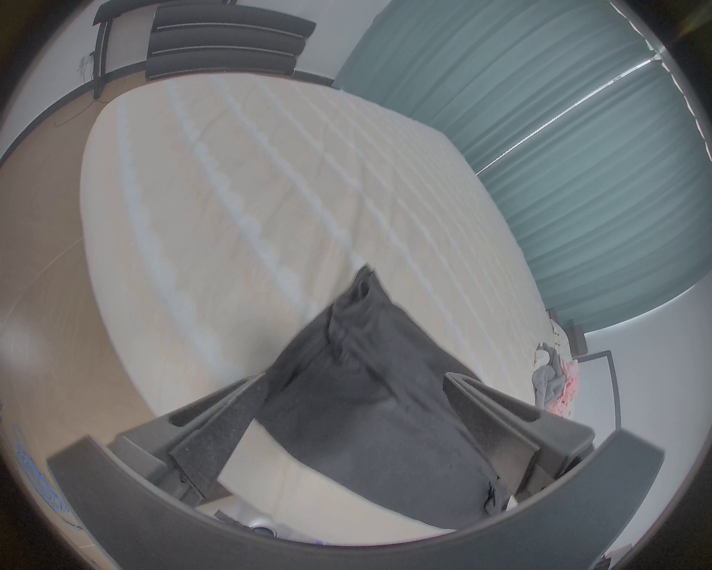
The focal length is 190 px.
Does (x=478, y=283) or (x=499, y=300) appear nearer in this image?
(x=478, y=283)

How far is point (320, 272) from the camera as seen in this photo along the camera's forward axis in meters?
0.17

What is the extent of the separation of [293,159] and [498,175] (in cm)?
153.8

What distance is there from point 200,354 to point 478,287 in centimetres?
43.2

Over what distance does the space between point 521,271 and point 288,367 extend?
41.11 inches

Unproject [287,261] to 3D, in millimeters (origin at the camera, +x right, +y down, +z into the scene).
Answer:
(-57, -20, 157)

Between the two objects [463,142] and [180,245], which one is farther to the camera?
[463,142]

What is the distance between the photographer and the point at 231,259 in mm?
132

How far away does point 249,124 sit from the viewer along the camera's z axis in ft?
0.60

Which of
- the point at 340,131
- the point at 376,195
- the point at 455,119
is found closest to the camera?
the point at 376,195

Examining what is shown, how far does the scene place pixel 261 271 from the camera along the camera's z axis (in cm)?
14.3

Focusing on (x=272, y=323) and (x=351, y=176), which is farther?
(x=351, y=176)

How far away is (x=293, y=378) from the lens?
132 mm

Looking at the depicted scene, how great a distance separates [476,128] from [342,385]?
1.69m

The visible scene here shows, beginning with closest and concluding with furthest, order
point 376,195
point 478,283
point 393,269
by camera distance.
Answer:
point 393,269 < point 376,195 < point 478,283

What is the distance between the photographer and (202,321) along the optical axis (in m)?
0.11

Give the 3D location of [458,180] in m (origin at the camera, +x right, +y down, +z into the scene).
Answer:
(0.374, -0.376, 0.590)

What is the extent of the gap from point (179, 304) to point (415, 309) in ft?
0.75

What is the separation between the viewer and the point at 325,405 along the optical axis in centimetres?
13.0

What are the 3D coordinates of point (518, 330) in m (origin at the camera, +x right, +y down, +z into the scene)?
(0.469, 0.129, 0.441)

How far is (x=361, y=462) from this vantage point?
12.5 cm

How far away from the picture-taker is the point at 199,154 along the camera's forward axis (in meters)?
0.14

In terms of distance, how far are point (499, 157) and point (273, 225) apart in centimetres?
160.3
